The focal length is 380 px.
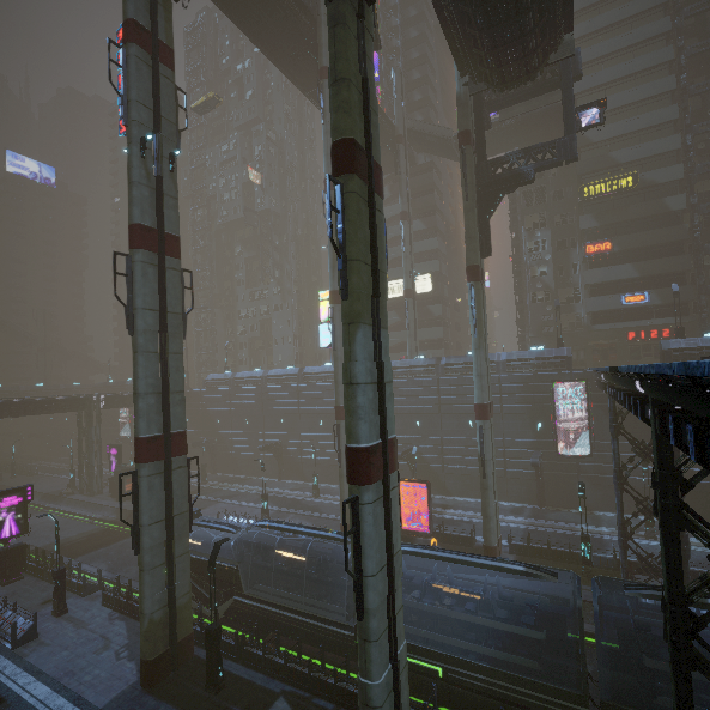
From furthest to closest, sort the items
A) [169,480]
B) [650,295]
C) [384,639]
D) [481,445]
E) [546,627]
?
[650,295] → [481,445] → [169,480] → [546,627] → [384,639]

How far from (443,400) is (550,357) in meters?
10.6

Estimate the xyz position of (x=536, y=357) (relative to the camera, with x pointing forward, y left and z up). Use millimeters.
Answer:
(34637, -16707, -270)

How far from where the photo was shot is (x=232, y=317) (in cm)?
7416

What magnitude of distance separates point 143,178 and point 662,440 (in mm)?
20599

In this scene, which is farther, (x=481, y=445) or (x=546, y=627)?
(x=481, y=445)

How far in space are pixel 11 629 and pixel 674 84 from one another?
214 feet

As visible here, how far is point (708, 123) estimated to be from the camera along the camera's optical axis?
37236mm

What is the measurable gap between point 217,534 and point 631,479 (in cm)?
3158

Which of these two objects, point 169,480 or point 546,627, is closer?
point 546,627

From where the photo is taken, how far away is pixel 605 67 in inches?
1612

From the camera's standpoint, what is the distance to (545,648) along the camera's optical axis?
556 inches

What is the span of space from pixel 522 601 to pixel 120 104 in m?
31.2

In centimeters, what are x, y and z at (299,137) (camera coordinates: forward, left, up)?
(7487, 1045, 4155)

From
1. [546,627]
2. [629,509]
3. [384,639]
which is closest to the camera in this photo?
[384,639]

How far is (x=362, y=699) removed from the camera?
1053cm

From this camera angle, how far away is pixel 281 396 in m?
48.9

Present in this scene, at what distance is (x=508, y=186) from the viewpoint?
24.9 metres

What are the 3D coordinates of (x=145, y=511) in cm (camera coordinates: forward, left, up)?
(1589, 862, -649)

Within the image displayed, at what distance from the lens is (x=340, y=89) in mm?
11572

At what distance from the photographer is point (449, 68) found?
6416 cm

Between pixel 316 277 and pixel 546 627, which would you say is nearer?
pixel 546 627

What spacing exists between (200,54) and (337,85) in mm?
86713
